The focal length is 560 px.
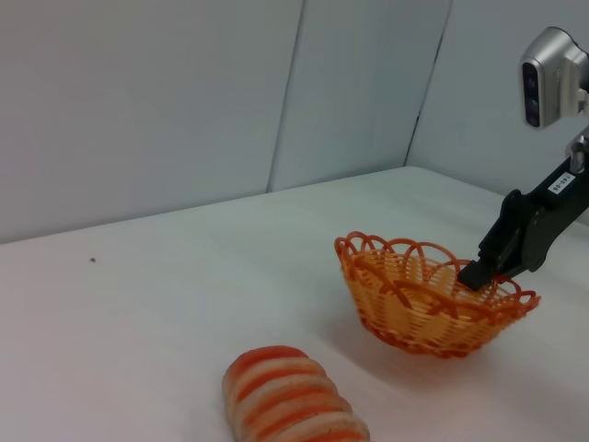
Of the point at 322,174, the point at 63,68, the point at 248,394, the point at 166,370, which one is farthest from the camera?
the point at 322,174

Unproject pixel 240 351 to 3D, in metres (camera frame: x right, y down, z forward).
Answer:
(-0.032, 0.085, 0.372)

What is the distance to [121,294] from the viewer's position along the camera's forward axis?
0.41 m

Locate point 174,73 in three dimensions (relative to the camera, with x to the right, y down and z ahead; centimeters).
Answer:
(-10.1, -13.4, 50.0)

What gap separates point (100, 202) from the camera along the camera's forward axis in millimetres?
495

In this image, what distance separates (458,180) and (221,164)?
49.5 centimetres

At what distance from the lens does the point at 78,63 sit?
0.43 meters

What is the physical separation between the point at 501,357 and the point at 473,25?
0.61 metres

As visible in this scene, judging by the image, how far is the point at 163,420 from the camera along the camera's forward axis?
301mm

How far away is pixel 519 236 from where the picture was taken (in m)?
0.38

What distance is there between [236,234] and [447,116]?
52.4 cm

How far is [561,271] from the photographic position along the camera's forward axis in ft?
2.10

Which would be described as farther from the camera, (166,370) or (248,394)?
(166,370)

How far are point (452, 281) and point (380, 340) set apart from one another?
69 mm

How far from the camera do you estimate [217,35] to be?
522 mm

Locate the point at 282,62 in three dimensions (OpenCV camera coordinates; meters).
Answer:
(-0.007, -0.175, 0.608)

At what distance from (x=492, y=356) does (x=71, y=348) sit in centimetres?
30.3

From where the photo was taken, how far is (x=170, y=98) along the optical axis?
507 millimetres

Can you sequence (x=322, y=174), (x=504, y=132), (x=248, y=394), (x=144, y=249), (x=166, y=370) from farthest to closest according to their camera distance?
(x=504, y=132)
(x=322, y=174)
(x=144, y=249)
(x=166, y=370)
(x=248, y=394)

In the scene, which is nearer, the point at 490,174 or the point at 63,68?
the point at 63,68

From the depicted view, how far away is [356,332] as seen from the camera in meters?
0.42

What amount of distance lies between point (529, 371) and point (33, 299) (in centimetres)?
35.9

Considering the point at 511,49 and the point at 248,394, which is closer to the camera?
the point at 248,394
